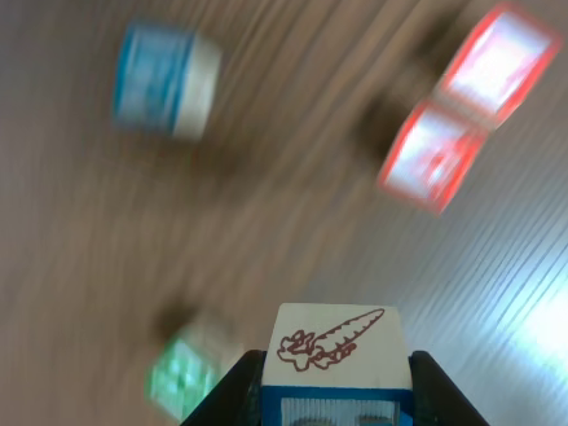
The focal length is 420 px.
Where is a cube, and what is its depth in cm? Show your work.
Location: (337, 391)
Edges: (263, 380), (410, 380)
Apparent span = 410 − 263 = 147 px
True span ≈ 2.8 cm
Depth = focal length × true span ÷ apparent span = 420 × 2.8 ÷ 147 = 8.0 cm
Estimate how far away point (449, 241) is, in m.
0.200
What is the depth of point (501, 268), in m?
0.199
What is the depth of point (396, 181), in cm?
16.9
